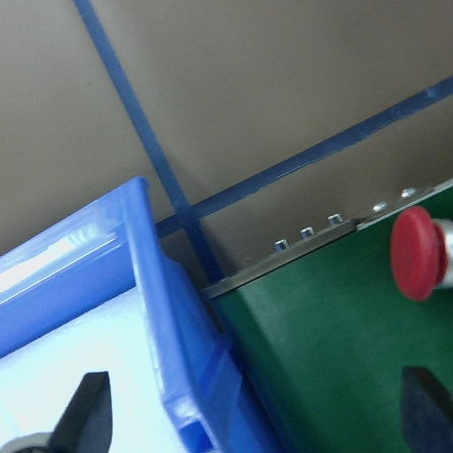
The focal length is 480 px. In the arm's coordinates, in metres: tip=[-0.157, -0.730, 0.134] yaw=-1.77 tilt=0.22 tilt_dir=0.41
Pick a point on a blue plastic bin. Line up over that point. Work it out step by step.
Blue plastic bin: pixel (99, 254)
Where the gripper would land: (260, 341)
Error right in the image ≈ -0.081 m
Error up in the image ≈ 0.042 m
Image right, in the arm's axes = (cos(yaw), sin(yaw)) = (cos(-1.77), sin(-1.77)) = (-0.198, -0.980)
Image up, in the arm's axes = (-sin(yaw), cos(yaw)) = (0.980, -0.198)
Move = error right × image right + error up × image up = -0.081 × (-0.198, -0.980) + 0.042 × (0.980, -0.198) = (0.057, 0.071) m
Target = tip + move = (-0.157, -0.730) + (0.057, 0.071) = (-0.100, -0.659) m
Length of the move = √(0.057² + 0.071²) = 0.091 m
Already lined up (within 0.02 m)? 0.091 ≥ 0.02, so no
